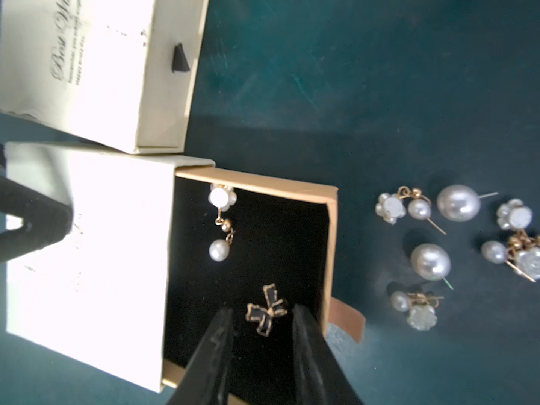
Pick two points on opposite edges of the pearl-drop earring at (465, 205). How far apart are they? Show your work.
Actual size: about 1.3 cm
Opposite edges: (462, 221), (469, 187)
Apparent size = sqrt((469 - 462)^2 + (221 - 187)^2) = 35 px
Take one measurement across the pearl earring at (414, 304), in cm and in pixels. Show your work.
Actual size: about 1.4 cm
Opposite edges: (410, 325), (417, 292)
Apparent size = sqrt((417 - 410)^2 + (325 - 292)^2) = 34 px
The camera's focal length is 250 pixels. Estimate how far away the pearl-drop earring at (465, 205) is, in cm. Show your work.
Depth = focal length * actual size / apparent size = 250 * 1.3 / 35 = 9.3 cm
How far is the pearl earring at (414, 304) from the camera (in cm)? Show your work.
Depth = focal length * actual size / apparent size = 250 * 1.4 / 34 = 10.3 cm
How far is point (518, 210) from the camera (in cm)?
9.9
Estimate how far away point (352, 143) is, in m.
0.12
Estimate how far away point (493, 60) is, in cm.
10.1
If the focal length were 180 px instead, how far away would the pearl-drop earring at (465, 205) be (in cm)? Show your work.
Depth = focal length * actual size / apparent size = 180 * 1.3 / 35 = 6.7 cm
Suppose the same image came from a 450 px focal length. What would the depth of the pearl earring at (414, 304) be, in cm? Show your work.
Depth = focal length * actual size / apparent size = 450 * 1.4 / 34 = 18.5 cm
